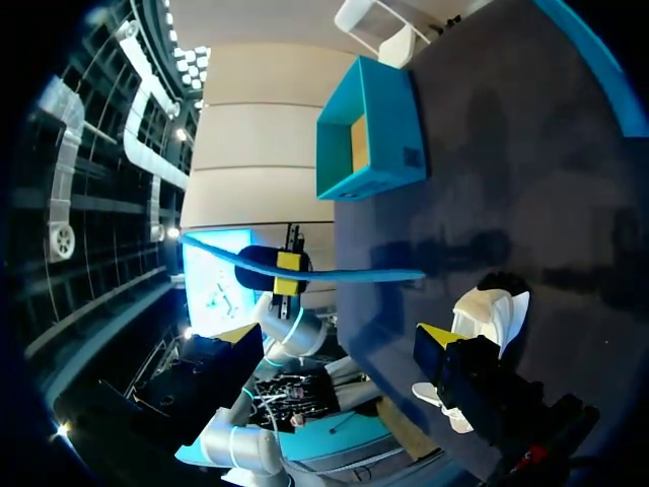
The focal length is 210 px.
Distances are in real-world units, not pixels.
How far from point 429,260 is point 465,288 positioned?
0.110 m

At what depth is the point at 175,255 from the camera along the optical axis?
14.958 ft

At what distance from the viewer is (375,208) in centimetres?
61.4

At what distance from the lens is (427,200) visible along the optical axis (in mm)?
413

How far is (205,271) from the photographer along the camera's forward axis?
1560 mm

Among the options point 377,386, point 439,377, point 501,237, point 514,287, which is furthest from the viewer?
point 377,386

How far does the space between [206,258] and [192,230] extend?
0.292 m

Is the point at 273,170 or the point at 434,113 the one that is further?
the point at 273,170

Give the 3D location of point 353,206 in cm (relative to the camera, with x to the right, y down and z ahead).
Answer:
(5.2, -15.7, 76.3)

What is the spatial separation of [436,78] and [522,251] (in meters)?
0.383

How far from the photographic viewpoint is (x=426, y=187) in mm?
411

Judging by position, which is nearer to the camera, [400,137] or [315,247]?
[400,137]

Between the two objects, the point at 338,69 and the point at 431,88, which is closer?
the point at 431,88

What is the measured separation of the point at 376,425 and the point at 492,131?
2.901 meters

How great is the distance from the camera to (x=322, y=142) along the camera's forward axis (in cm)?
68.1

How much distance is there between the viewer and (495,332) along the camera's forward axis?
0.191m

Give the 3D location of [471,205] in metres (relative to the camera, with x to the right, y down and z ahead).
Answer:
(0.226, -0.076, 0.311)

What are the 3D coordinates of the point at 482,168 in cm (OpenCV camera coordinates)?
(23.6, -13.3, 27.6)

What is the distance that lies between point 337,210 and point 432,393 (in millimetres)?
805

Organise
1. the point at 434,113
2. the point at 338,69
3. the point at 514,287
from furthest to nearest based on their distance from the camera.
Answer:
the point at 338,69 > the point at 434,113 > the point at 514,287

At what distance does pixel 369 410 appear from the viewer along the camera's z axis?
2.157 meters

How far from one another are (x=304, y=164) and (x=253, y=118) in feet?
2.699

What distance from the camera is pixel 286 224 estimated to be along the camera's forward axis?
192.2 centimetres
